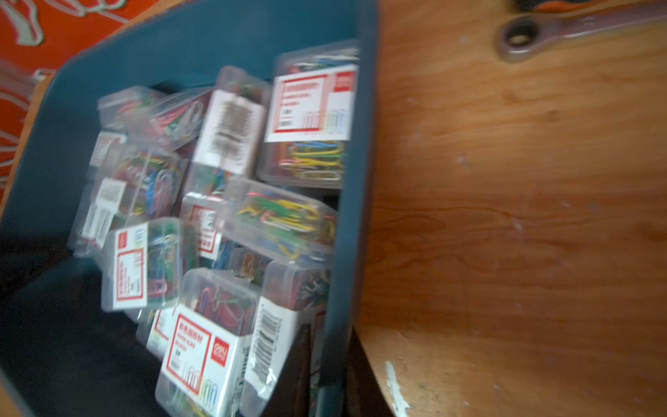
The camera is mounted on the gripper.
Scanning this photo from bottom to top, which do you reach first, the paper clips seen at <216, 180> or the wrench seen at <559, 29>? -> the paper clips
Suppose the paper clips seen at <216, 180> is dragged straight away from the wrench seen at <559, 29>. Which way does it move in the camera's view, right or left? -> left
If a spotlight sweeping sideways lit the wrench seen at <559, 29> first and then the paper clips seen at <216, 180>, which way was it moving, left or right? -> left
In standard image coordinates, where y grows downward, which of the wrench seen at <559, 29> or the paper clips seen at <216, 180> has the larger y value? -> the paper clips
